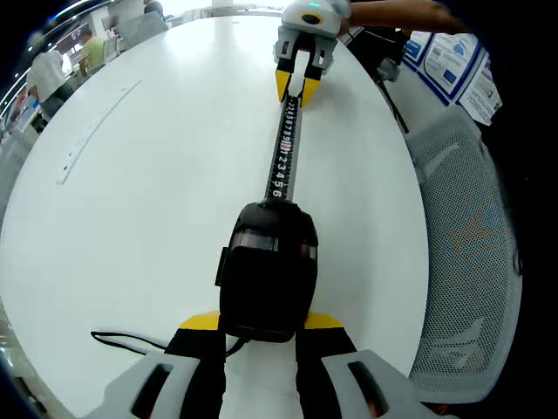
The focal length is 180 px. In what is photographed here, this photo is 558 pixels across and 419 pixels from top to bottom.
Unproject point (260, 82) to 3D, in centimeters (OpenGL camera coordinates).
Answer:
(-1.5, 24.9, -26.3)

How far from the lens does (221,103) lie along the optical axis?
9.23 inches

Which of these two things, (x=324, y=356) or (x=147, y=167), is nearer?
(x=324, y=356)

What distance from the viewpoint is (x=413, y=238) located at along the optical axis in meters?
0.182

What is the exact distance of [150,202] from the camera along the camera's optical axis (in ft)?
0.571

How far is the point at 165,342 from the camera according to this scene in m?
0.128

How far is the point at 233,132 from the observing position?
8.38 inches

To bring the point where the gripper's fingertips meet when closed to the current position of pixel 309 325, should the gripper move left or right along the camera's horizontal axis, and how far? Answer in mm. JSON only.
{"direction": "right", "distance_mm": 18}

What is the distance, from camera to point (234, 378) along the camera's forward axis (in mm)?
123

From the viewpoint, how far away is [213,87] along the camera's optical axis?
9.91 inches

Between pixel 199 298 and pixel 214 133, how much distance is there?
19.2 centimetres

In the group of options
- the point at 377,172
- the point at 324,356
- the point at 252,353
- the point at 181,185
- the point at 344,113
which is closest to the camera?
the point at 324,356

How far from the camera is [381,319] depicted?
0.148 m

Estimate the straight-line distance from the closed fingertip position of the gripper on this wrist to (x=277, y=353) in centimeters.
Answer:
6.2

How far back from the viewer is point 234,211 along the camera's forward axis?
0.177 metres

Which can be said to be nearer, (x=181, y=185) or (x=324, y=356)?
(x=324, y=356)

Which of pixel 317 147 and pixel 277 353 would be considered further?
pixel 317 147

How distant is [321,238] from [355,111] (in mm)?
246

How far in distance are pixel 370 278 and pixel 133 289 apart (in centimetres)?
24.3

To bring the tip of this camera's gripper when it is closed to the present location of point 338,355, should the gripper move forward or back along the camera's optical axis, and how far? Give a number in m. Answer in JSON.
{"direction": "back", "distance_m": 0.057}

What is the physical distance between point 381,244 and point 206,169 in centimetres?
21.1

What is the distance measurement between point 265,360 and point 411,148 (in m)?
0.407

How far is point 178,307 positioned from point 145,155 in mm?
192

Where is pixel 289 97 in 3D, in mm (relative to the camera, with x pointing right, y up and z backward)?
(34, 195, -242)

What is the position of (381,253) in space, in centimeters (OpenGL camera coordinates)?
(12.3, -3.5, -17.3)

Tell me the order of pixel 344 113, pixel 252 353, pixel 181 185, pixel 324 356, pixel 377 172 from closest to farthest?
1. pixel 324 356
2. pixel 252 353
3. pixel 181 185
4. pixel 377 172
5. pixel 344 113

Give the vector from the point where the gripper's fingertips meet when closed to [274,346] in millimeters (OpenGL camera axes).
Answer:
(1, -52, -22)
